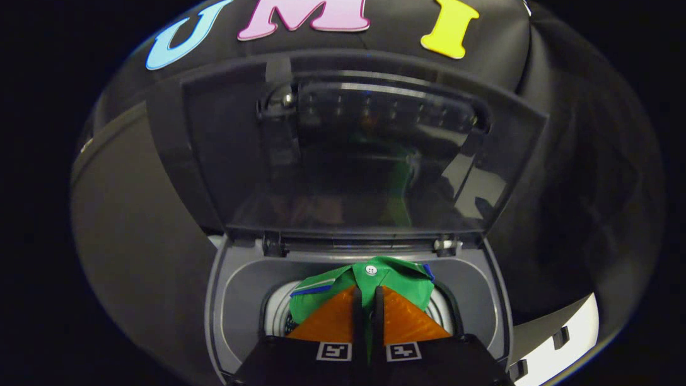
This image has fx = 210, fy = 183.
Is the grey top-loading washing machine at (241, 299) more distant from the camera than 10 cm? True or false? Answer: true
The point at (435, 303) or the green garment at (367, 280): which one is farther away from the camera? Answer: The point at (435, 303), it's more distant.
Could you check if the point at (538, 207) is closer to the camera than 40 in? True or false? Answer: true
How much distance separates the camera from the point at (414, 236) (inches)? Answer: I'd estimate 10.3 in.
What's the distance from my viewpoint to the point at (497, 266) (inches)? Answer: Close to 9.3 in.
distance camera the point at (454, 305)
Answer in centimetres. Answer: The depth is 24.6 cm.
